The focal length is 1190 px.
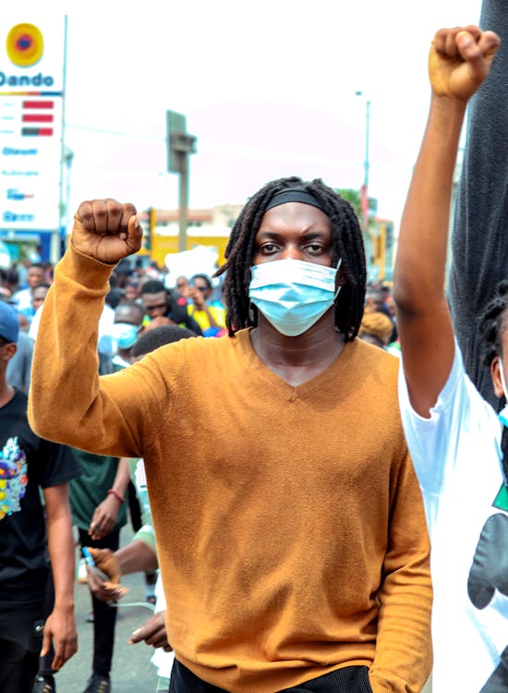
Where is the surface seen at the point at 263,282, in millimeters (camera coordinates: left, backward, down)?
(-24, -2904, -157)

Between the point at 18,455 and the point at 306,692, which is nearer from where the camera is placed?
the point at 306,692

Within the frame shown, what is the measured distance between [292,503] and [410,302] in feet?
2.69

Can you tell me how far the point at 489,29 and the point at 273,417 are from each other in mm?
1004

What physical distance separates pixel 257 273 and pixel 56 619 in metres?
1.66

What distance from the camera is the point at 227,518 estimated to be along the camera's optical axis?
9.11ft

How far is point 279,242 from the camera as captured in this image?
2.97 m

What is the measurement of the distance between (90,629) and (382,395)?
4.70 m

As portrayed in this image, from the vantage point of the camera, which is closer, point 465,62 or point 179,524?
point 465,62

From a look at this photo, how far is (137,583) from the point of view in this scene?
8.14 meters

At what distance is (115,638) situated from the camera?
7.09 m

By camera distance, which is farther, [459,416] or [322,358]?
[322,358]

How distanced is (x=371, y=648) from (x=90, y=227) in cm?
123

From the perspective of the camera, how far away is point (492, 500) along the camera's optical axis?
2191 mm

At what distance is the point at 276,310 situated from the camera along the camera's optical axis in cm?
288

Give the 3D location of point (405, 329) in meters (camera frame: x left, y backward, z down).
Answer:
(-0.27, -2.12, -0.03)

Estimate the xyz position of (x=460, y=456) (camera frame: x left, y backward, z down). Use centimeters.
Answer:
(-38, -221, 21)

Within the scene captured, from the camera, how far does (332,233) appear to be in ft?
9.87

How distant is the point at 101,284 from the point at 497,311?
829 mm

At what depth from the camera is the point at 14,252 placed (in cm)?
4031

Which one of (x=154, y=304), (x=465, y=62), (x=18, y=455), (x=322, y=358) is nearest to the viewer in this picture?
(x=465, y=62)

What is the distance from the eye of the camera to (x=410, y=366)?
84.2 inches

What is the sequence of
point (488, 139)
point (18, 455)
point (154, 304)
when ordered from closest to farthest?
point (488, 139) < point (18, 455) < point (154, 304)
